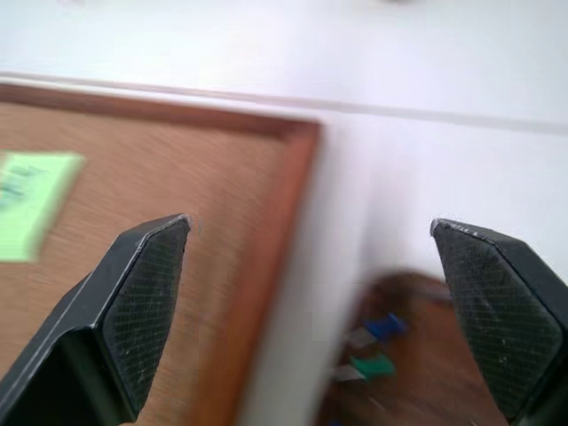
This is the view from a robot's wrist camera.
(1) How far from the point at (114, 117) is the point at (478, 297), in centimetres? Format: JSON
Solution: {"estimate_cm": 24.9}
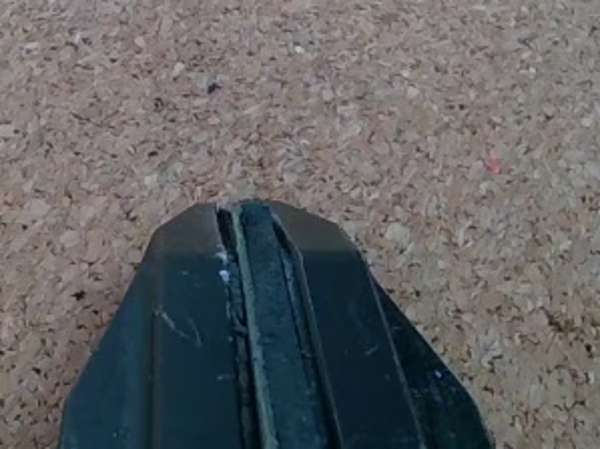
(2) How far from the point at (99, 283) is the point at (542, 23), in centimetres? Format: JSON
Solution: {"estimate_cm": 8.8}
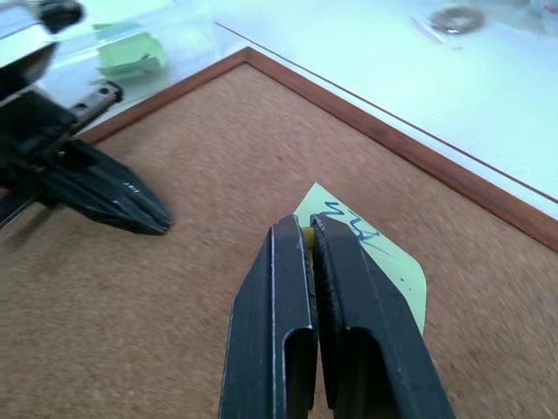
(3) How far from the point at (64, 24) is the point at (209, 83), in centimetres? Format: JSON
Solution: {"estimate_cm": 13.7}
